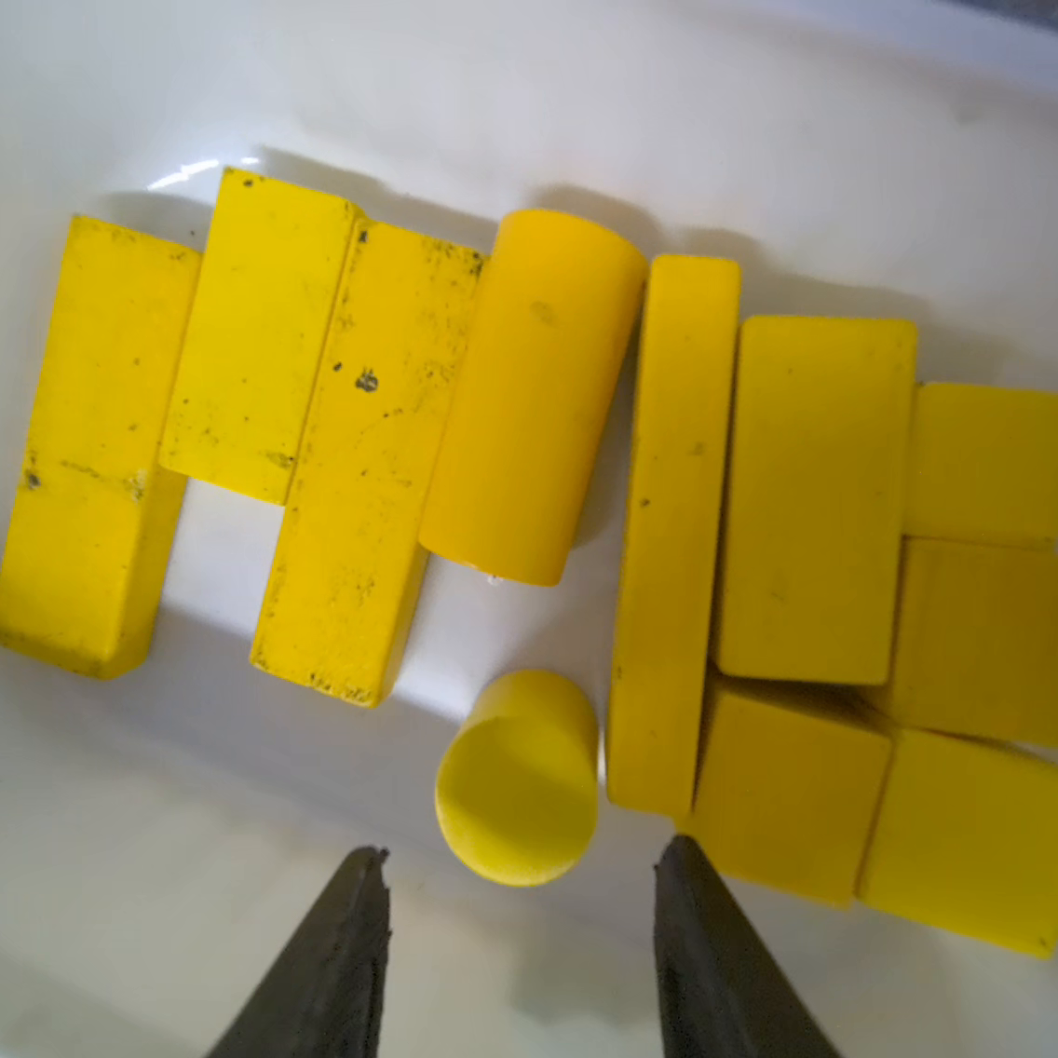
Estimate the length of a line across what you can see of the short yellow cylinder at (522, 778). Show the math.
Physical size ~ 2.9 cm
Edges: (437, 778), (597, 778)
Apparent size = 597 - 437 = 160 px
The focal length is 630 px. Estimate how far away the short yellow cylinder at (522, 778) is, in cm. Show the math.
Depth = focal length * physical size / apparent size = 630 * 2.9 / 160 = 11.4 cm
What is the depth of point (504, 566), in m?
0.113
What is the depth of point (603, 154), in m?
0.114
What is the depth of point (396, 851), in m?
0.147
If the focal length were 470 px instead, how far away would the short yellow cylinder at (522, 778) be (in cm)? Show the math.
Depth = focal length * physical size / apparent size = 470 * 2.9 / 160 = 8.5 cm
